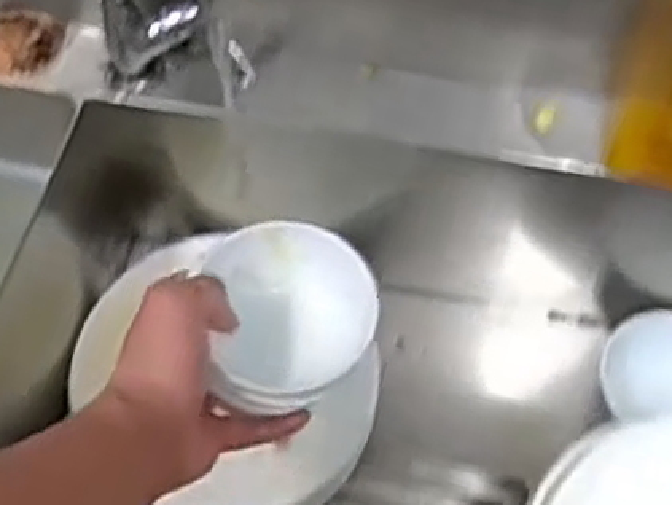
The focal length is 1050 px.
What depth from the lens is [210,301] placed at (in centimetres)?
59.2

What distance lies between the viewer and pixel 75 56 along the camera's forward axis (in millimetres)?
765

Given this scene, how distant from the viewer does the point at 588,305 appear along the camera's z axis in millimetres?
898

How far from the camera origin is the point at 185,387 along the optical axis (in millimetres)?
562

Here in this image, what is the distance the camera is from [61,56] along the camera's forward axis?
0.766 m

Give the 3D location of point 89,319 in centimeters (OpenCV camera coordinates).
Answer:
(-19.5, 5.2, 82.6)

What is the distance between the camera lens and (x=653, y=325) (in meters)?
0.839

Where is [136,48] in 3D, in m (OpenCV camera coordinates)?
(-0.143, -0.145, 0.729)

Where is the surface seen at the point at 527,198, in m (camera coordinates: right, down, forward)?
(0.161, -0.047, 0.895)

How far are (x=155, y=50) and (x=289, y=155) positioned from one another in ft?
0.763

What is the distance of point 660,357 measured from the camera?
82.8 cm

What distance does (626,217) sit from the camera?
0.844m

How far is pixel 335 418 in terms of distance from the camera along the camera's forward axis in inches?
31.11

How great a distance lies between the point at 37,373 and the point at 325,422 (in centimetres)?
22.0
